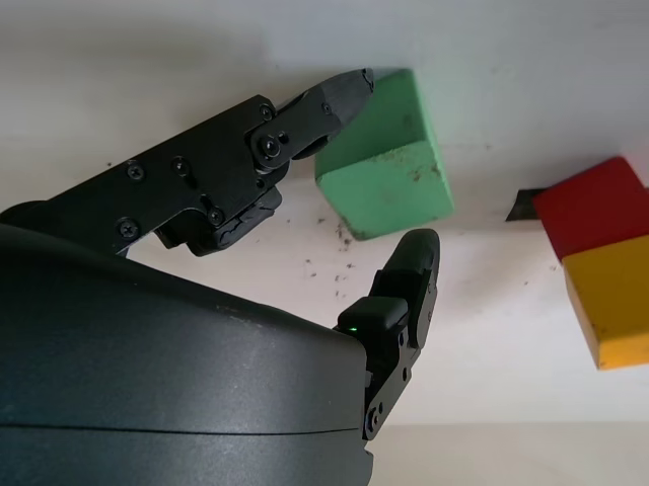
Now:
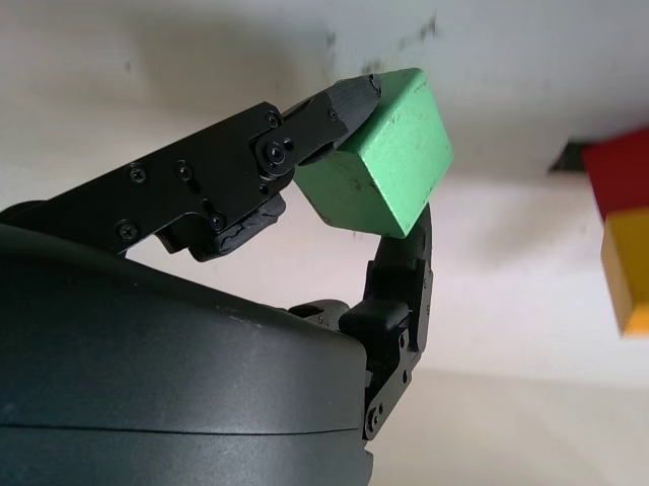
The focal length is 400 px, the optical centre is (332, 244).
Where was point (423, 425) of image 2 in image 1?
out of view
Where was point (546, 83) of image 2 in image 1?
[488, 143]
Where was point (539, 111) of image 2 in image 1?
[488, 168]
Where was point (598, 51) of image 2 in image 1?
[528, 114]
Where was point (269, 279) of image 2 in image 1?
hidden
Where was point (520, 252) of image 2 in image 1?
[495, 297]
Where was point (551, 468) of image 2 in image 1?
out of view
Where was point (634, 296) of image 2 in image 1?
[597, 332]
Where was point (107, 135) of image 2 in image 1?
hidden
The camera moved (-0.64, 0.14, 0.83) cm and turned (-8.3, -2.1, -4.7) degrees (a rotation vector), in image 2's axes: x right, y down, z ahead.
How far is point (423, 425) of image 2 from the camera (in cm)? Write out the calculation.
Same point in image 1: out of view, so can't triangulate
Depth by eye ≈ 69.4 cm
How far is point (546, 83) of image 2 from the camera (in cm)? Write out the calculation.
Same point in image 1: (488, 143)
Lens distortion: small
Corrected for the turn = (488, 143) rotated by (8.3, 2.1, 4.7) degrees = (524, 91)
Shift in x = 524 − 546 = -22 px
Pixels from centre = 524 − 332 = 192 px
Depth = (focal length × move right − pixels from centre × move ahead) ÷ shift = (400 × (-0.64) − 192 × 0.83) ÷ (-22) = (-256 − 159.36) ÷ (-22) = -415.36 ÷ (-22) = 18.9 cm
